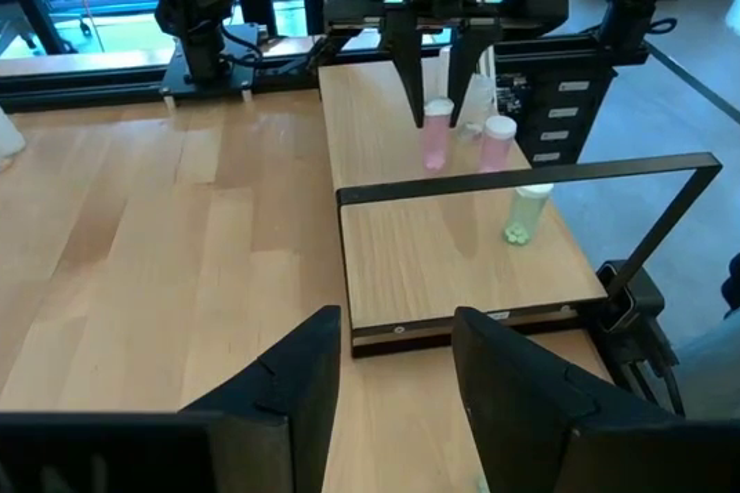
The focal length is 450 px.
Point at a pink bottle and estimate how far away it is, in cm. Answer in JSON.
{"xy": [439, 108], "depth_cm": 36.5}
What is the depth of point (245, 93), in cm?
63.0
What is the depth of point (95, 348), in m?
0.373
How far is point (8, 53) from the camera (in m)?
2.685
